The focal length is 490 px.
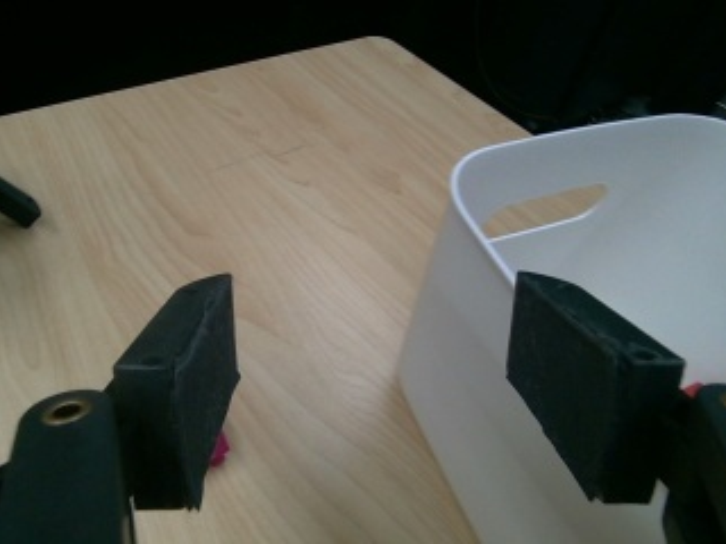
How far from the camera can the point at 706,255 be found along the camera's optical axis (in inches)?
10.81

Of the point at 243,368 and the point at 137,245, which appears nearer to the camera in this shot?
the point at 243,368

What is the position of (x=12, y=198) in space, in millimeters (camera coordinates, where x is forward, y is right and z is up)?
(312, -234, 49)

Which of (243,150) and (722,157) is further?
(243,150)

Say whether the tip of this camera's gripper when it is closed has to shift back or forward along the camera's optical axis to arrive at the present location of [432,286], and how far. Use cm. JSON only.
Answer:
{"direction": "forward", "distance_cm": 10.0}

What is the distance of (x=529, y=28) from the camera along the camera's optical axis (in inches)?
54.52

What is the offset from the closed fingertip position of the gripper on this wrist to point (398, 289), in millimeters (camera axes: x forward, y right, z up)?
(233, 22, -3)

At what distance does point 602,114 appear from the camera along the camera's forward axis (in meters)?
1.773

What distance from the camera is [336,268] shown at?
1.143 ft

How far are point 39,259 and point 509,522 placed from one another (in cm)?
31.8

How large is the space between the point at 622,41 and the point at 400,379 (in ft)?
5.051

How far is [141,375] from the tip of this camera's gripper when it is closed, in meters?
0.057

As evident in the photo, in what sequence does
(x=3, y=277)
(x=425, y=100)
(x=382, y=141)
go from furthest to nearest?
(x=425, y=100)
(x=382, y=141)
(x=3, y=277)

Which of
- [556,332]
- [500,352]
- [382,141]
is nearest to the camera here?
[556,332]

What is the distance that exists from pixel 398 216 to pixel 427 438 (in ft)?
0.613

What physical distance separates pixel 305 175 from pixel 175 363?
356mm

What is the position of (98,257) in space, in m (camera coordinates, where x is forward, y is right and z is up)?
(0.324, -0.181, 0.010)

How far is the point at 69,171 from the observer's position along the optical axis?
0.374 m

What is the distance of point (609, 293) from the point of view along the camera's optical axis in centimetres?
32.3

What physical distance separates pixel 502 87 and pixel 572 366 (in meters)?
1.608

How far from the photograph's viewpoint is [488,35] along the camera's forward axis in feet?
4.720

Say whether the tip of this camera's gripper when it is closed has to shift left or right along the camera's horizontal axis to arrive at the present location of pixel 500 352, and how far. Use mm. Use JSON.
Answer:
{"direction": "right", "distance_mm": 46}

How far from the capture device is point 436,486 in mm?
260

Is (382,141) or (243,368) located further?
(382,141)

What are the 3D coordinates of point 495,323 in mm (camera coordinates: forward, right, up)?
(173, 45, -18)

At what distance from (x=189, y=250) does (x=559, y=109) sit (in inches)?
57.07

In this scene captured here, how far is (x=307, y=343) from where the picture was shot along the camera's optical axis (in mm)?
305
